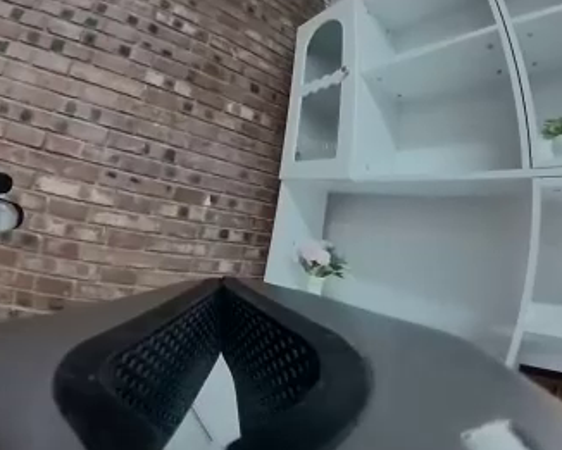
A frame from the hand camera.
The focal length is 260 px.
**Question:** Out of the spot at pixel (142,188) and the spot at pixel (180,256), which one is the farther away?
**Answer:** The spot at pixel (180,256)

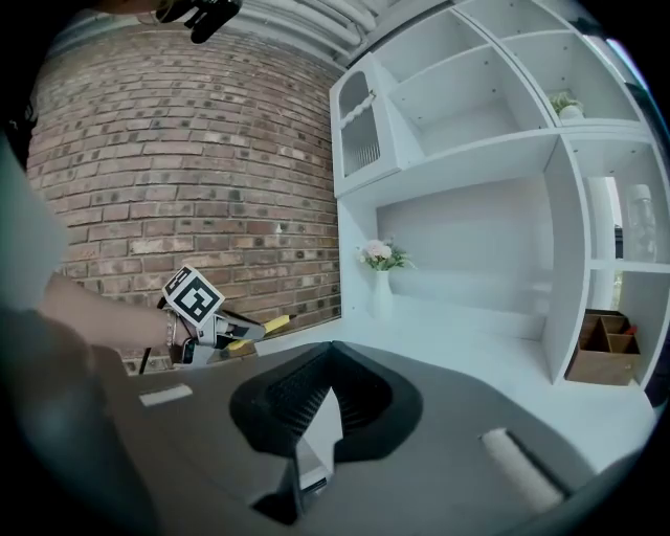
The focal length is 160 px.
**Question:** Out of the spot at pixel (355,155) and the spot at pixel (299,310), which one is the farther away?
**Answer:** The spot at pixel (299,310)

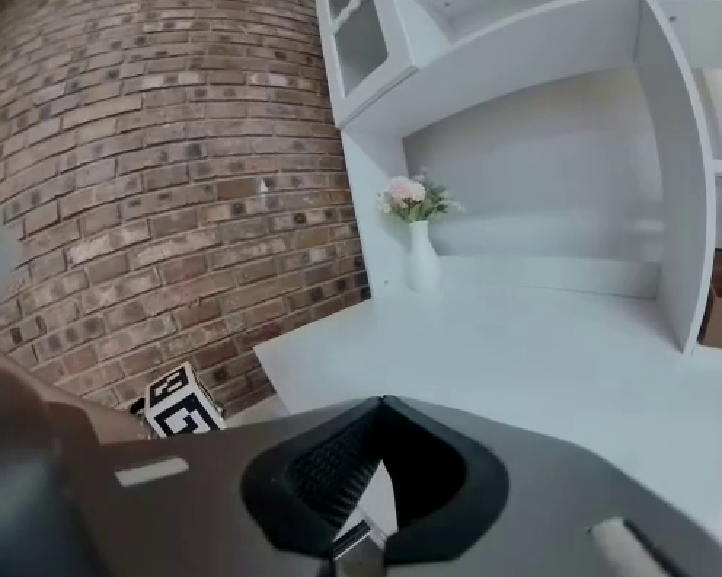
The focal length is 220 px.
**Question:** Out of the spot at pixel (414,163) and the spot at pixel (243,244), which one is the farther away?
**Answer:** The spot at pixel (414,163)

